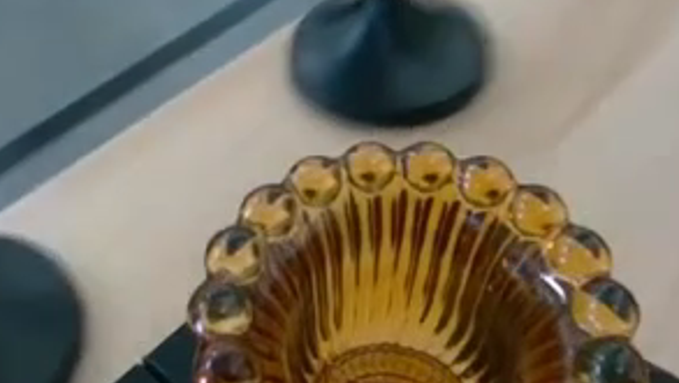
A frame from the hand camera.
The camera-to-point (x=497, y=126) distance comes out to 23.0 cm.
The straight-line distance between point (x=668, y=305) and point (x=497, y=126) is 7.1 cm.
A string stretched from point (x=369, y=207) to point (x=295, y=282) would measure 1.1 cm.
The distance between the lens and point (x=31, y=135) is 163.8 cm.
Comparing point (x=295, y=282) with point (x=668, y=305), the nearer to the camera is point (x=295, y=282).
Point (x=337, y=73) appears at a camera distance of 23.9 cm.
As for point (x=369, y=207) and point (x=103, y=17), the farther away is point (x=103, y=17).
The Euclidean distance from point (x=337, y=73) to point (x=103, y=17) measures 184.6 cm.
